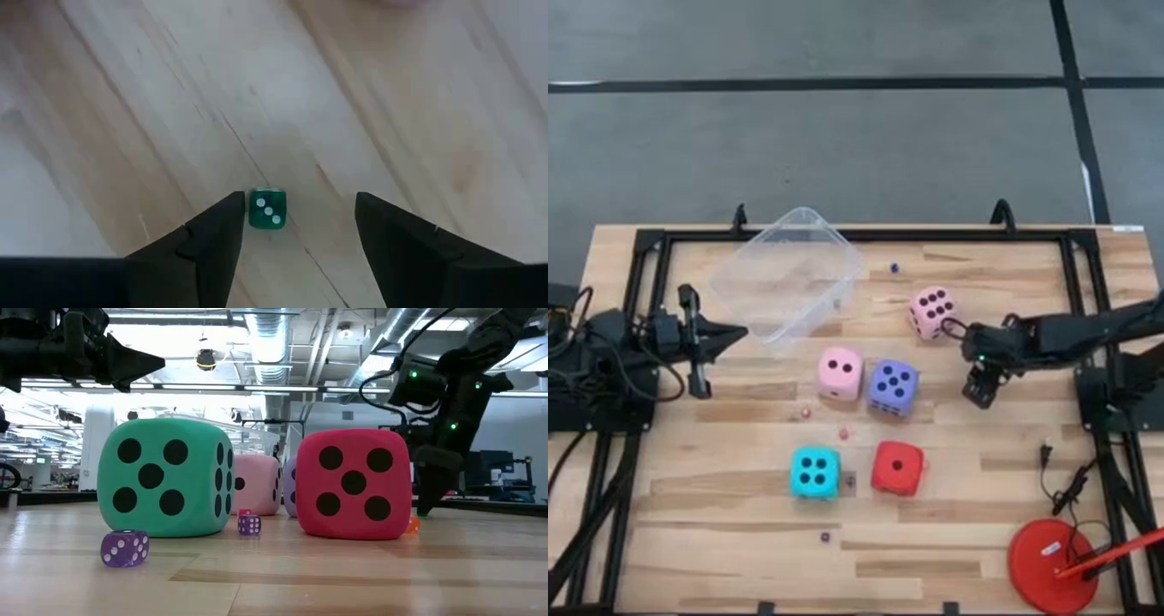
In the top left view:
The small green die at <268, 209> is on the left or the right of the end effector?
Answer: Left, as far as I can tell.
